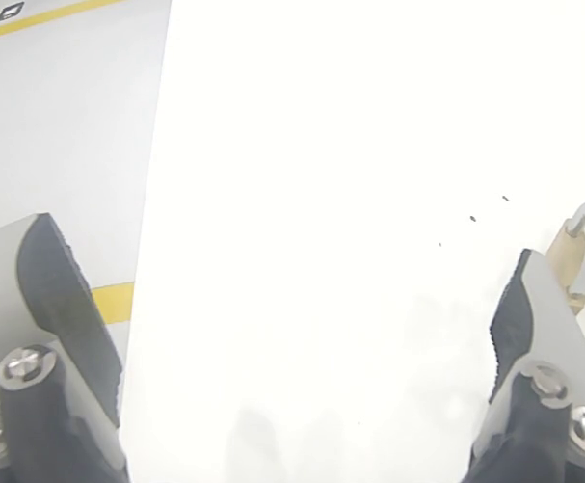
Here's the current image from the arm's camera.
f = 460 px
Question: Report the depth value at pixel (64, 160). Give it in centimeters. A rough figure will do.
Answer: 143cm

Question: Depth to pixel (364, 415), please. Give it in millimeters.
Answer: 213mm

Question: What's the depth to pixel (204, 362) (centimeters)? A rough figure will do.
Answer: 24cm

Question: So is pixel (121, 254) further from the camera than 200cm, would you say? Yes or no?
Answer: no

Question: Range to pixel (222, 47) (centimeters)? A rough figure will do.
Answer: 38cm

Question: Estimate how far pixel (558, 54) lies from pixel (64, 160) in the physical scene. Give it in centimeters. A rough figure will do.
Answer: 144cm

